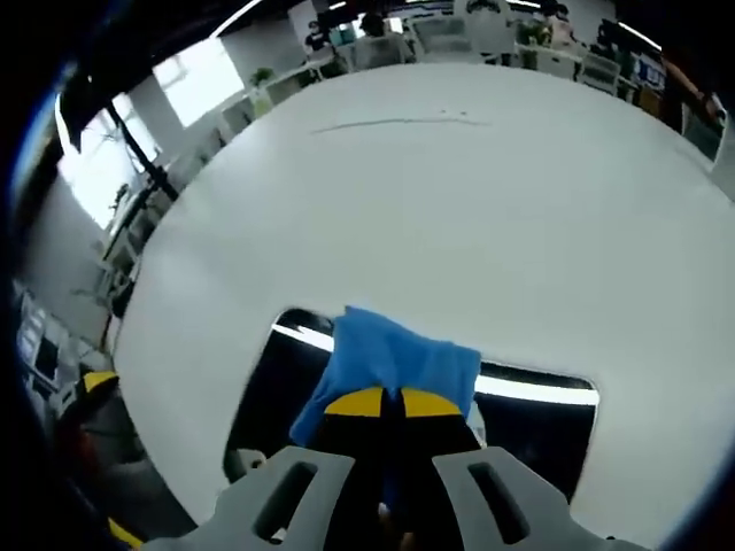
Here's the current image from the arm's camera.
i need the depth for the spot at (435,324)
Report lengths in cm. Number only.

14.7

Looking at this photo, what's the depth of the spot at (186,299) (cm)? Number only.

22.7

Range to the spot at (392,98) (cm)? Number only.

38.7

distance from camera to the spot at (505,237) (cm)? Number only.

16.6

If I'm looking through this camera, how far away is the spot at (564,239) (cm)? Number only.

15.1

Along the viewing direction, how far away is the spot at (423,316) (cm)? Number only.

15.2

